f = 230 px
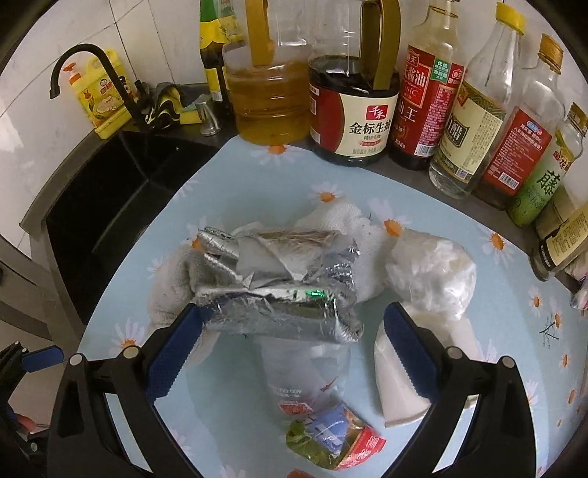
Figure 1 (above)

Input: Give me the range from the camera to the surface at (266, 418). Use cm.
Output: 13.4 centimetres.
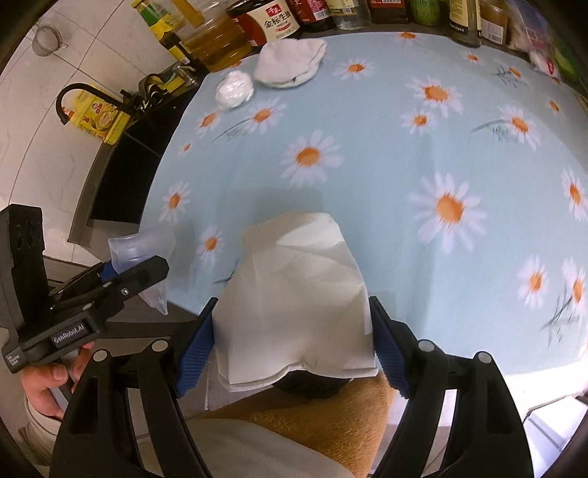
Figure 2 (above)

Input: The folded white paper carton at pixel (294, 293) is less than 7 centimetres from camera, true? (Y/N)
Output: N.
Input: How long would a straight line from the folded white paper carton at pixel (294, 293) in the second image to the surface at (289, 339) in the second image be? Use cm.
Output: 2.1 centimetres.
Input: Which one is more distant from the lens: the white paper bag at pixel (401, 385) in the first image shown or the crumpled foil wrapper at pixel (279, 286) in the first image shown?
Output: The white paper bag.
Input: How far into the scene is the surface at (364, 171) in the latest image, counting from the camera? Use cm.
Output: 17.6 centimetres.
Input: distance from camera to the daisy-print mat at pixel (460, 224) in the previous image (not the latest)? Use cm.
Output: 20.3 centimetres.
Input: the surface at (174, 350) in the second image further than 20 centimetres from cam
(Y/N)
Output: N.
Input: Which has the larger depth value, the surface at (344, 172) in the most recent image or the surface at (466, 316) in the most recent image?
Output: The surface at (344, 172) in the most recent image.
